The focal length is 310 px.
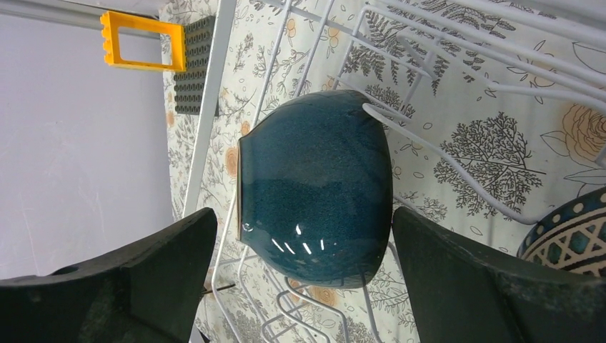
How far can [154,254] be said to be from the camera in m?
0.089

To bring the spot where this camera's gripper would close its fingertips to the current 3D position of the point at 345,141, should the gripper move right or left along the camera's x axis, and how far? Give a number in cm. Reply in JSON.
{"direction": "right", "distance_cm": 1.9}

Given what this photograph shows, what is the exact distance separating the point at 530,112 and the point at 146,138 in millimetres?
622

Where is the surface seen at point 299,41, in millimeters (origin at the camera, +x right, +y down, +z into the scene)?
(-7, -127, 292)

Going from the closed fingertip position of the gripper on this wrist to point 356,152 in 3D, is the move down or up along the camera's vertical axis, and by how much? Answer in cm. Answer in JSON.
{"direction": "up", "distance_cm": 2.9}

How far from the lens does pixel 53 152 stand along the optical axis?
20.21 inches

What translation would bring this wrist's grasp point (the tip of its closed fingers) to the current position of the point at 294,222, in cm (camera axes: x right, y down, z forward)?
(-0.4, 0.3, -1.2)

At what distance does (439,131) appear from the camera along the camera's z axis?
205 millimetres

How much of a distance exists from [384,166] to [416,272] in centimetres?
4.9

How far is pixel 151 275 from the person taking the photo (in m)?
0.087

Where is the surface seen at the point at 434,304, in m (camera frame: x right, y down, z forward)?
(0.042, 0.043, 0.101)

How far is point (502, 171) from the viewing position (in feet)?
0.593

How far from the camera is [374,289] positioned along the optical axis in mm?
262

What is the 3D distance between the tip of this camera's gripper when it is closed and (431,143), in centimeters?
11.2

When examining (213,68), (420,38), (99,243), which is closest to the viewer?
(420,38)

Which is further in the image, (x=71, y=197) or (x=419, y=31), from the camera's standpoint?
(x=71, y=197)

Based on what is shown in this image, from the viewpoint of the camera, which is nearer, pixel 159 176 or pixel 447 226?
pixel 447 226

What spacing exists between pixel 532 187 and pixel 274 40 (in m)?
0.261

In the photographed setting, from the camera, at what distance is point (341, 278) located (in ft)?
0.459

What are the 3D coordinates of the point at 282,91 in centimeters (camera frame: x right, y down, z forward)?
(-2.4, -8.6, 31.8)

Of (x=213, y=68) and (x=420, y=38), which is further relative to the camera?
(x=213, y=68)

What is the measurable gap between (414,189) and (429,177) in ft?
0.050

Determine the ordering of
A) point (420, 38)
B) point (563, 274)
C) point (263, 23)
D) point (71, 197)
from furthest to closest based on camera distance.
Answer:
point (71, 197) > point (263, 23) > point (420, 38) > point (563, 274)

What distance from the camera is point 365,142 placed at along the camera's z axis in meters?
0.143

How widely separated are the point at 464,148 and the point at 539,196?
48 millimetres

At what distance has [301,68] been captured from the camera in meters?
0.294

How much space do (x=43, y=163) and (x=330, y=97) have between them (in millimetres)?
566
